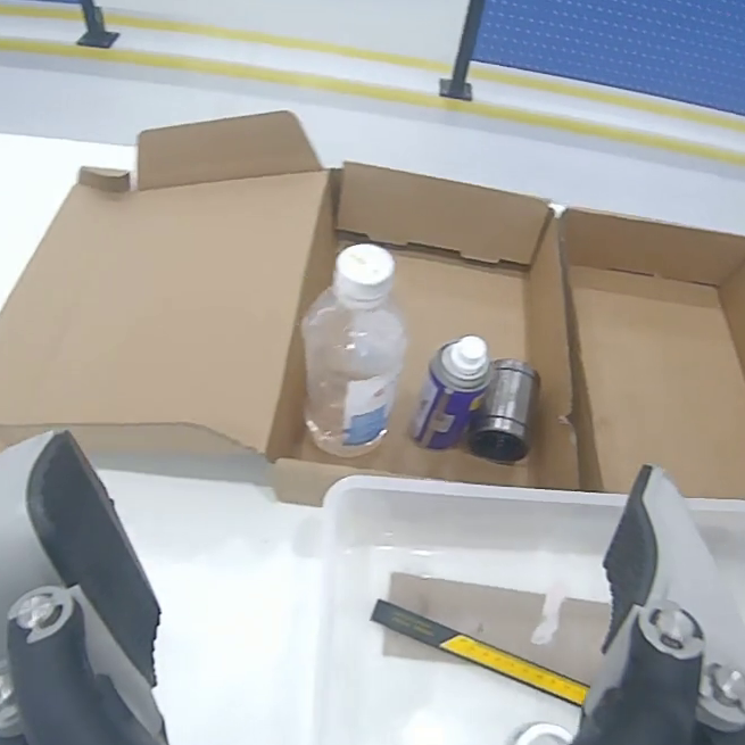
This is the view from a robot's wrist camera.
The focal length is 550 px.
width of the blue spray can in scene (cm): 4.3
the blue spray can z-depth (cm): 38.0
the brown sheet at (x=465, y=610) depth value (cm): 39.3
the metal cylinder distance from viewpoint (cm): 42.2
